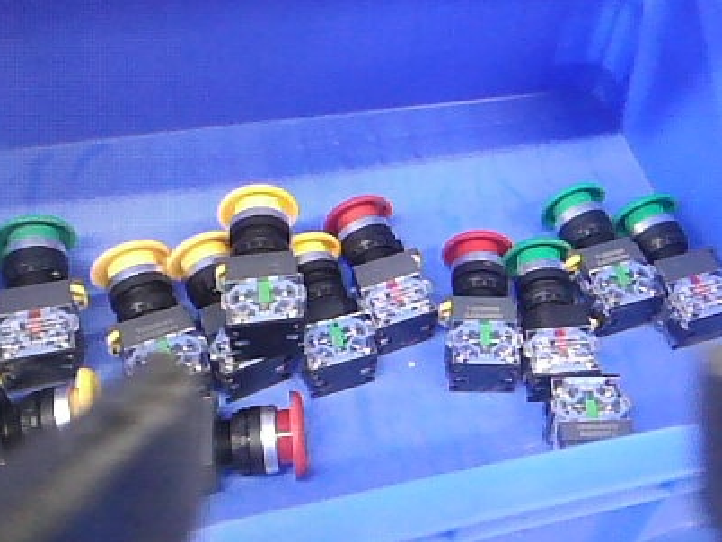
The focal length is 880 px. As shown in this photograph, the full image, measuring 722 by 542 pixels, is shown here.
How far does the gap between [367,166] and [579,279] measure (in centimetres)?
14.5

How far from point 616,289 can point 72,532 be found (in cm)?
38.5

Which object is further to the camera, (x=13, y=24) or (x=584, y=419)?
(x=13, y=24)

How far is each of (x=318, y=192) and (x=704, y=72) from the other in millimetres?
219

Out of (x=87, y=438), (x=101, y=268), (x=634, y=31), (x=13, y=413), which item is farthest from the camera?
(x=634, y=31)

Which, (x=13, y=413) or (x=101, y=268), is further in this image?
(x=101, y=268)

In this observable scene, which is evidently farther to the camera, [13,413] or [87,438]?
[13,413]

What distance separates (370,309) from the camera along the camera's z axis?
43.2cm

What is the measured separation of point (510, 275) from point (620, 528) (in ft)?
0.595

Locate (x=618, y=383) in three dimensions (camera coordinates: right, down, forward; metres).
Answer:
(0.129, 0.056, 0.438)

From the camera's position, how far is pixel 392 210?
0.472 m

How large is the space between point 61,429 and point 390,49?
1.433ft

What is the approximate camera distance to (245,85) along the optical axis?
1.654ft

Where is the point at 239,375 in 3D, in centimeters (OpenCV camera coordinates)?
(-5.4, 4.7, 41.4)

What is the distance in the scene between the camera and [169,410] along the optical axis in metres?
0.107

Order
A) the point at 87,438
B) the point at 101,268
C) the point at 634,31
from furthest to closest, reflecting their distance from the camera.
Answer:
the point at 634,31
the point at 101,268
the point at 87,438

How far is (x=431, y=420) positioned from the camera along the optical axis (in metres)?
0.427

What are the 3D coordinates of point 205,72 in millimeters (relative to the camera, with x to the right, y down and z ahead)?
(-85, -109, 491)

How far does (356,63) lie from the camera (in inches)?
19.99

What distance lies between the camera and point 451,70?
0.527 metres

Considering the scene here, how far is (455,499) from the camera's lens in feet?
0.784

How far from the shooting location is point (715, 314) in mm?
432

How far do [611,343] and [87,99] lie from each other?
1.009 ft
